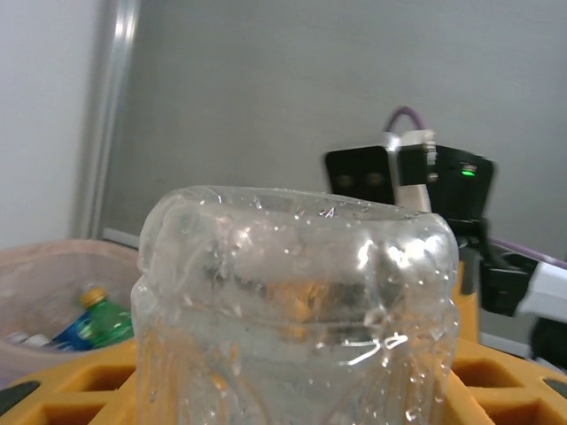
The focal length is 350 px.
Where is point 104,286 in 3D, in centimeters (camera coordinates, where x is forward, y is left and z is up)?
(53.6, 27.0, -11.4)

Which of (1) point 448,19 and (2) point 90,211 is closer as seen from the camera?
(1) point 448,19

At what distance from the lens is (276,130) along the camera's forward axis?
30.20 inches

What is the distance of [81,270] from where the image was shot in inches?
20.97

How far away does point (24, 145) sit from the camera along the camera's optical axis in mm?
623

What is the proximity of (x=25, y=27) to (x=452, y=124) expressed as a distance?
0.80m

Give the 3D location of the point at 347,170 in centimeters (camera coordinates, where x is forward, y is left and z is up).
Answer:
(21.3, -4.1, 2.6)

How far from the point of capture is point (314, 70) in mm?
736

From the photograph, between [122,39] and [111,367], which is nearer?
[111,367]

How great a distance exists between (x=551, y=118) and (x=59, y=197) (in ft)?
3.38

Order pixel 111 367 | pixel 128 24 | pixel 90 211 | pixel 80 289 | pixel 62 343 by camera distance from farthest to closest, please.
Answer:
pixel 90 211
pixel 128 24
pixel 80 289
pixel 62 343
pixel 111 367

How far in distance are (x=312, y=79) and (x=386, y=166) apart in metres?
0.60

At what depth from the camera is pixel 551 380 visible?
0.06 m

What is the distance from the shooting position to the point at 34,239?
2.304 feet

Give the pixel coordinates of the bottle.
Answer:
(296, 301)

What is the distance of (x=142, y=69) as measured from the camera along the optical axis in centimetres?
77.8

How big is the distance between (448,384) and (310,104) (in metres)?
0.74

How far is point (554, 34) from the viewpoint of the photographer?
0.67m
